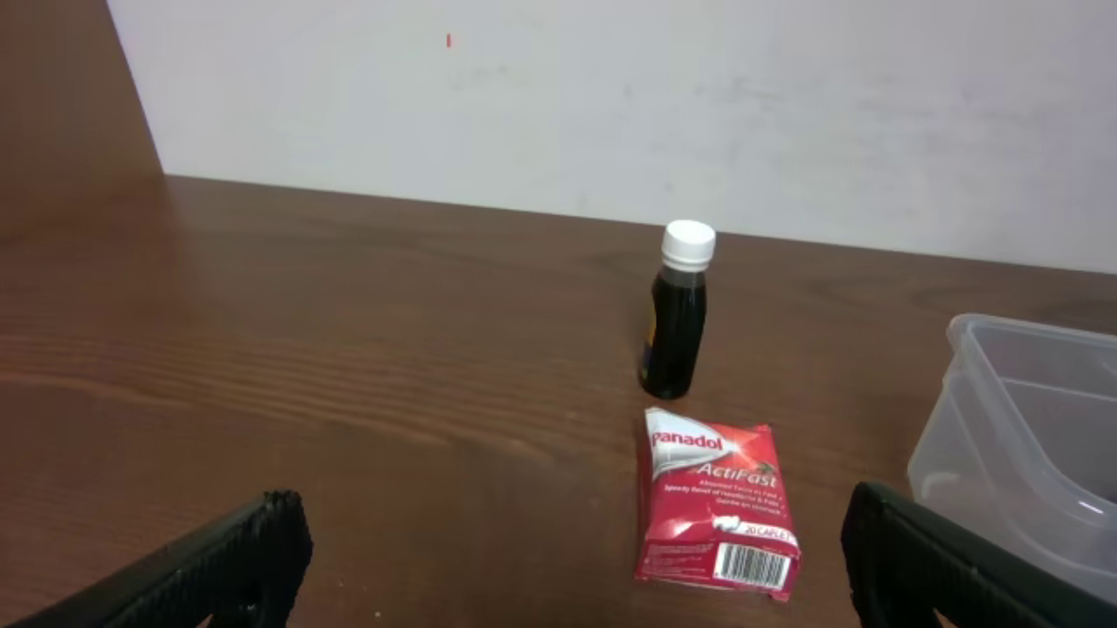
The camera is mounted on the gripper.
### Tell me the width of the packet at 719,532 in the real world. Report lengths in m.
0.068 m.

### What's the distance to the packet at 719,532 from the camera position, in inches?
9.8 in.

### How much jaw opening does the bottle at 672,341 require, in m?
0.031 m.

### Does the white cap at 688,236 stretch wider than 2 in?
Nope.

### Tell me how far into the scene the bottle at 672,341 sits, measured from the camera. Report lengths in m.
0.345 m.

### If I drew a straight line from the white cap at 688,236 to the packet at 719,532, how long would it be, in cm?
15.7 cm.

